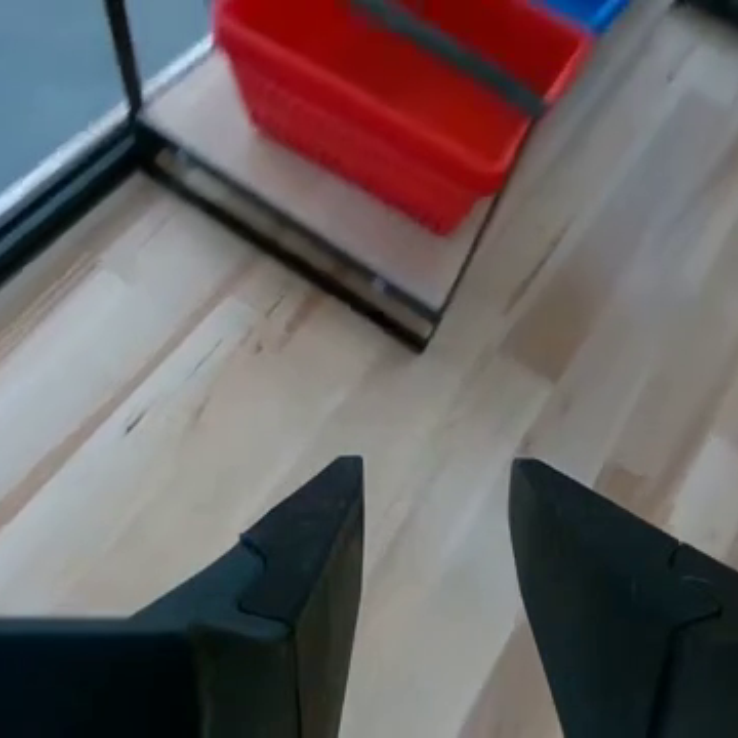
Prompt: Does pointing the jaws straight at the red basket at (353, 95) require an upward or a downward shift in the gripper camera image? Reply in plain English.
Response: Judging by the wrist camera, the tool tip reaches alignment with the red basket by moving up.

Prompt: Distance from the jaw tips to the red basket along the approach axis? Reply in plain English.
Response: The forward offset of the red basket from the gripper's fingertips along the tool axis is 0.219m.

Prompt: What lateral offset do the fingertips have to make up to be aligned with the red basket? Reply in plain English.
Response: Measured sideways from the fingers, the position of the red basket is 0.026m left.

